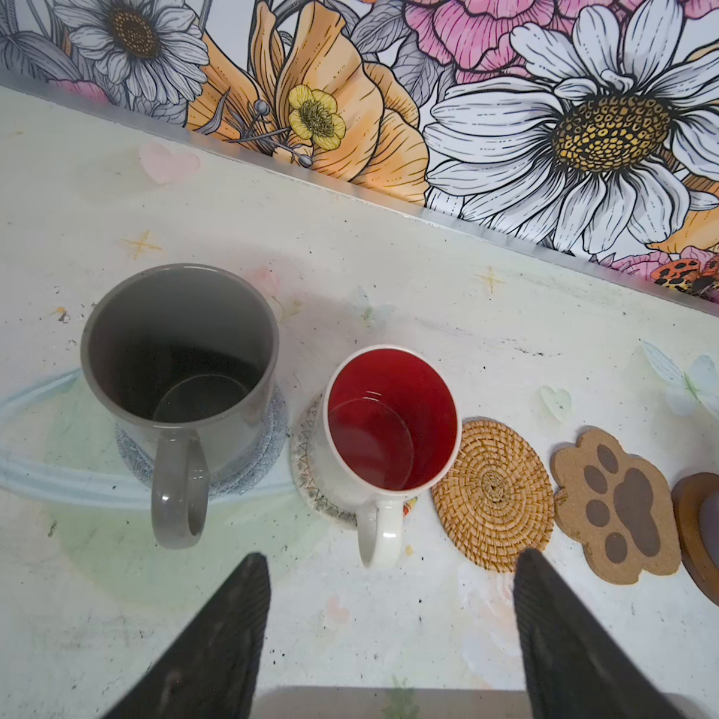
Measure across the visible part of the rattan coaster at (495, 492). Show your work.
Actual size ≈ 10.4 cm
Edge pixels: (469, 558), (525, 442)
Apparent size = √((525 - 469)² + (558 - 442)²) = 129 px
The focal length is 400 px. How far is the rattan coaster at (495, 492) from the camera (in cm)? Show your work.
Depth = focal length · actual size / apparent size = 400 · 10.4 / 129 = 32.2 cm
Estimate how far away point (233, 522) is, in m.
0.263
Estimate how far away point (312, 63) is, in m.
0.371
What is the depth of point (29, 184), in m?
0.331
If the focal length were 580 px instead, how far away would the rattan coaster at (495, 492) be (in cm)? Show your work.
Depth = focal length · actual size / apparent size = 580 · 10.4 / 129 = 46.8 cm
